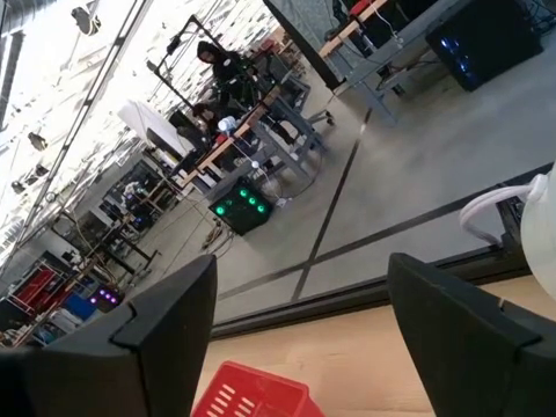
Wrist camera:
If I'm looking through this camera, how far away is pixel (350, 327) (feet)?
approximately 1.2 ft
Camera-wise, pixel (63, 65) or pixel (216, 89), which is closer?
pixel (216, 89)
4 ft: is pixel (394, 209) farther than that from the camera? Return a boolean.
true
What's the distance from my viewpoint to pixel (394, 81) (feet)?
approximately 10.0 ft
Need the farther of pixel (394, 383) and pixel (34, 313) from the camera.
pixel (34, 313)
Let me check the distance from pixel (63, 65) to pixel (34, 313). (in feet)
approximately 9.9 ft
